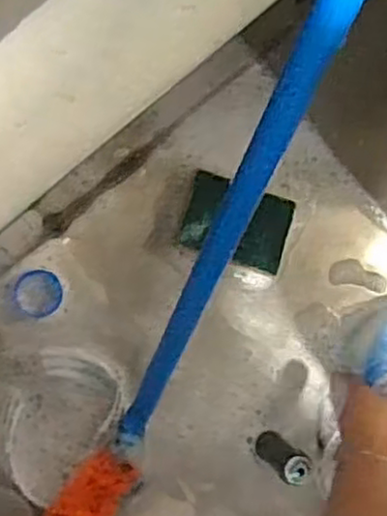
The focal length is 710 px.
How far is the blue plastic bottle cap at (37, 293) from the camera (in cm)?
62.9
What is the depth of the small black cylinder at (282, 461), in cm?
62.8
